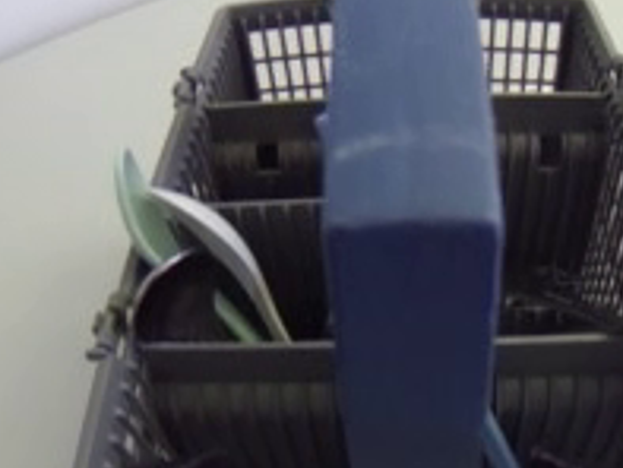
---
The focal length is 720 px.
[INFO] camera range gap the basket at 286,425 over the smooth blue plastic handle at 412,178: 123 millimetres
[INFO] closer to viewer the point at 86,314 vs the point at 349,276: the point at 349,276
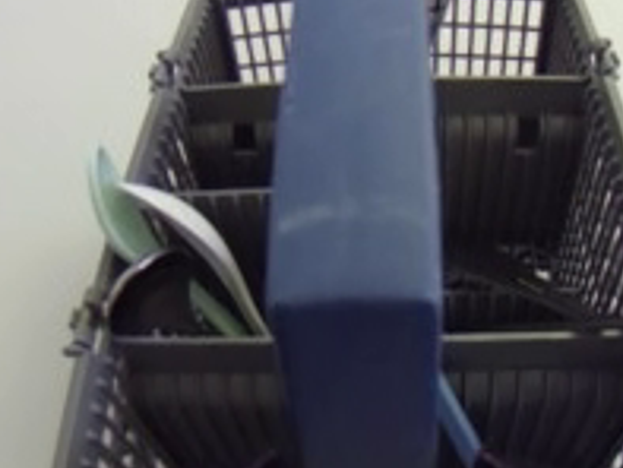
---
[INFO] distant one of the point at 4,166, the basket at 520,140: the point at 4,166
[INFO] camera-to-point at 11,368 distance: 312 millimetres
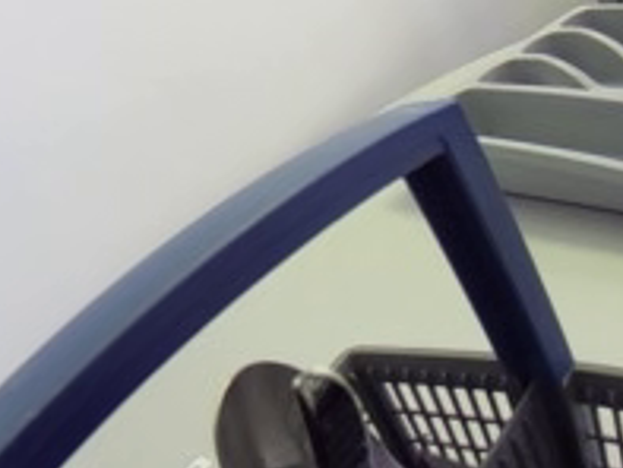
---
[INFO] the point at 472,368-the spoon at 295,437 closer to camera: the spoon at 295,437
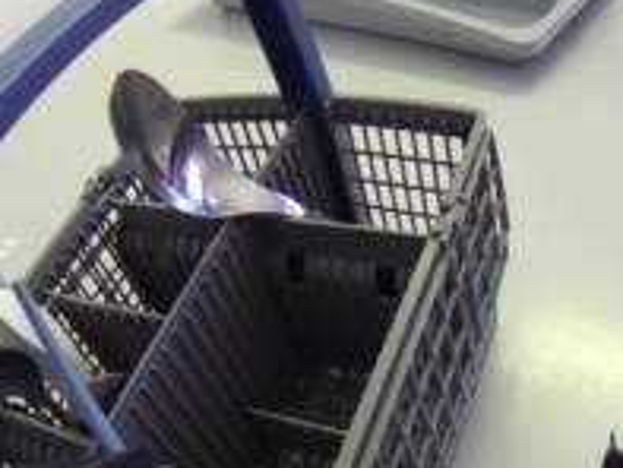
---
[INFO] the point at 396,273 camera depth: 247 millimetres
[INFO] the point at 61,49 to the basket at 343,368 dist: 185 millimetres
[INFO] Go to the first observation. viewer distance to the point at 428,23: 74 millimetres
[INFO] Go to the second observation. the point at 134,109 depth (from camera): 419 millimetres
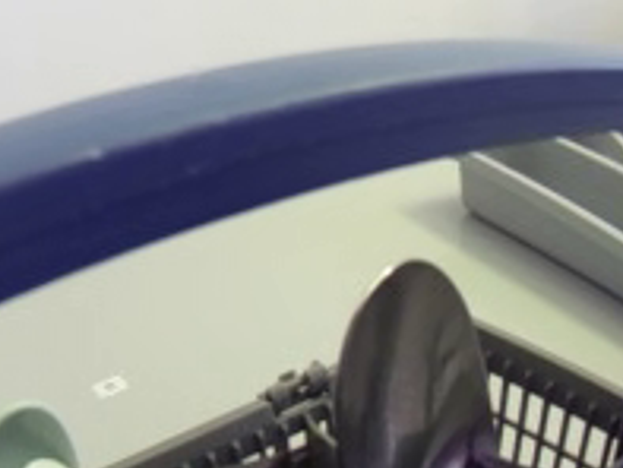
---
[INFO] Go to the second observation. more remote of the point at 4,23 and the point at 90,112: the point at 4,23
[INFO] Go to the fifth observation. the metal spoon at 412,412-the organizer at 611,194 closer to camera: the metal spoon
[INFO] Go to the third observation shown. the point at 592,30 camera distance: 679 millimetres
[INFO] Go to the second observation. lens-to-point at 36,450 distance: 283 millimetres
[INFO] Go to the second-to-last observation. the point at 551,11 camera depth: 459 millimetres
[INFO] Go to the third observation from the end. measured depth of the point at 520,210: 506 millimetres
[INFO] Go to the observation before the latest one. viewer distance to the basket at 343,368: 299 millimetres
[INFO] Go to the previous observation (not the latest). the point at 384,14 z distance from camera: 515 millimetres
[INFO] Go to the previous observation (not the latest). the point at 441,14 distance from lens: 474 millimetres
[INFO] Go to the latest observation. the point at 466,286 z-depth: 458 millimetres
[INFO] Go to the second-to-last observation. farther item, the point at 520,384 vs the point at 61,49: the point at 520,384
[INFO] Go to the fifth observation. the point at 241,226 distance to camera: 562 millimetres
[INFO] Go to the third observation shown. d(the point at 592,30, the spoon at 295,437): 678 millimetres
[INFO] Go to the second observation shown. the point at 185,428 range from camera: 194 millimetres
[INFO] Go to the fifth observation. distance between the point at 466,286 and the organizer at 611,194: 144 millimetres
